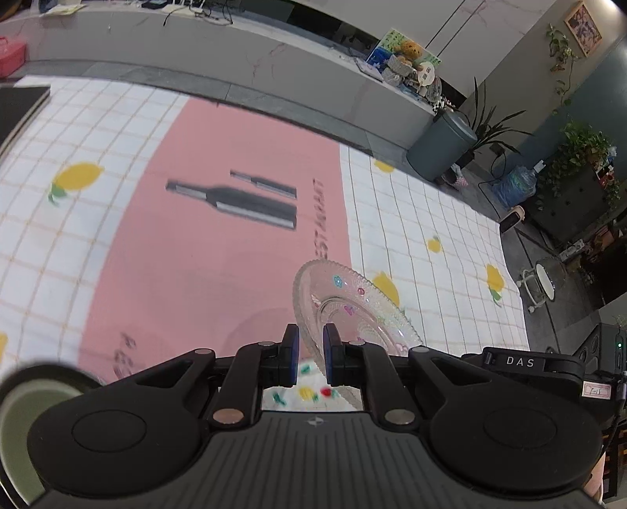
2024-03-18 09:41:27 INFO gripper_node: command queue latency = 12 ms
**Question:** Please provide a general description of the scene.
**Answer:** A black gripper is positioned over a table covered with a patterned cloth that has a pink section and white grid sections, with a clear decorative plate between its fingers. Beyond the table are a pale marble-like ledge, a bin, several plants and assorted household items.

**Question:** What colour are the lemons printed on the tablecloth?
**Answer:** Yellow

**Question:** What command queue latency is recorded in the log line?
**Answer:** The recorded command queue latency is 12 ms.

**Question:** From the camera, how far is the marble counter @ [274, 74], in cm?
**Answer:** 121 centimetres

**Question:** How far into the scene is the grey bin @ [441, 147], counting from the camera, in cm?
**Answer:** 140 centimetres

